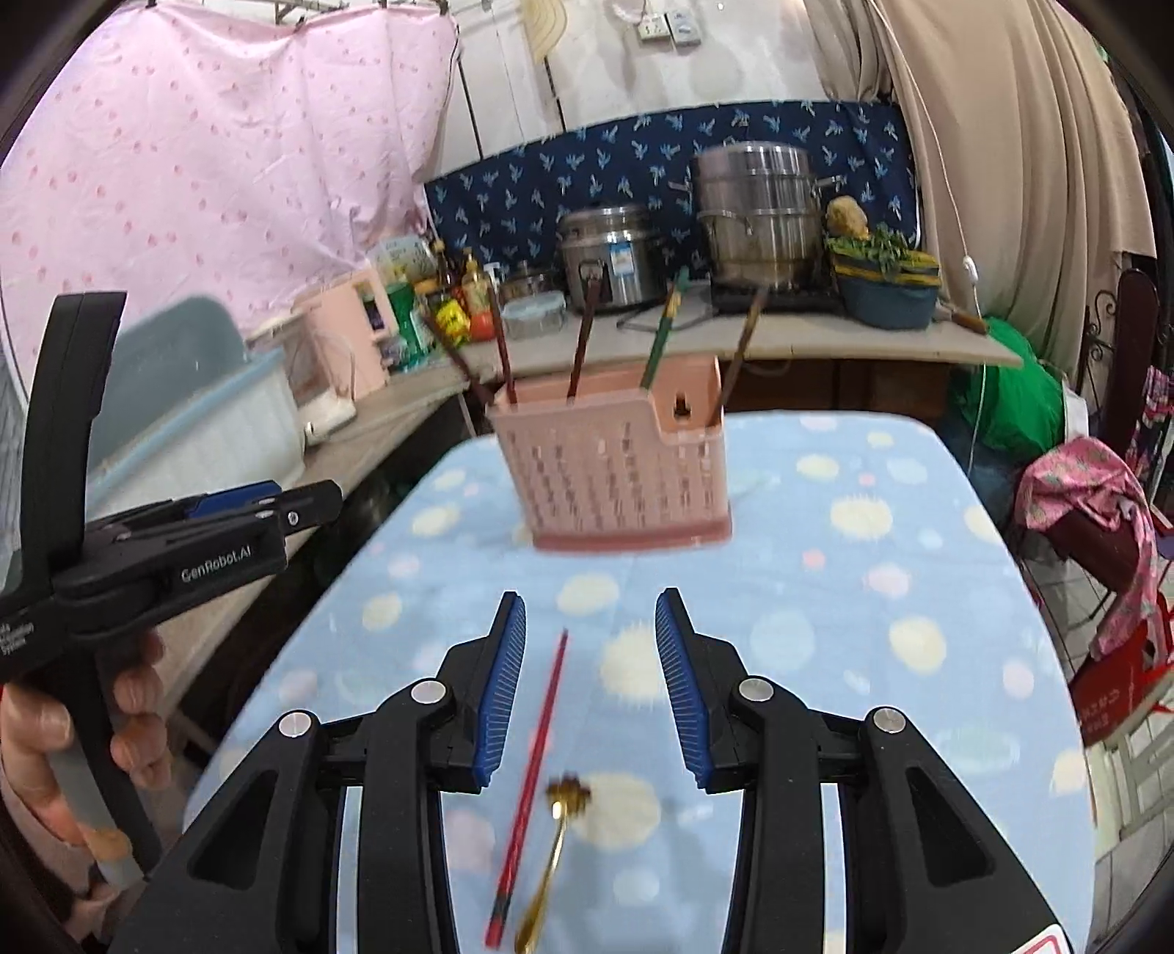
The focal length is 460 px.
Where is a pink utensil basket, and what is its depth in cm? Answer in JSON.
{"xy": [617, 468], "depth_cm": 35.6}
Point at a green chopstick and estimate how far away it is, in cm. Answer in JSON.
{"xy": [650, 369], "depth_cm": 34.9}
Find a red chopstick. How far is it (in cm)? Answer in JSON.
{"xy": [507, 879], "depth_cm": 18.2}
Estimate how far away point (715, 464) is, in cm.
34.7
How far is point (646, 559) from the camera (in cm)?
38.6
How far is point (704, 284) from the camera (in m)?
1.17
